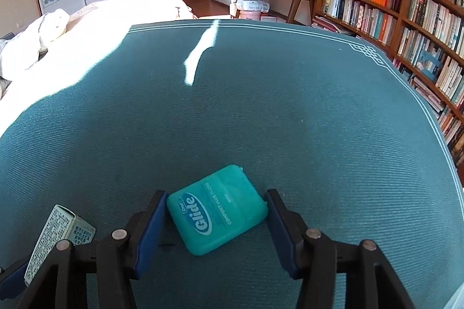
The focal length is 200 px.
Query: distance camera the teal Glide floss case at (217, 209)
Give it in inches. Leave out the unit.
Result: 4.1
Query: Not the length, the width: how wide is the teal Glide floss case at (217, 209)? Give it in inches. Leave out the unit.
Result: 1.9
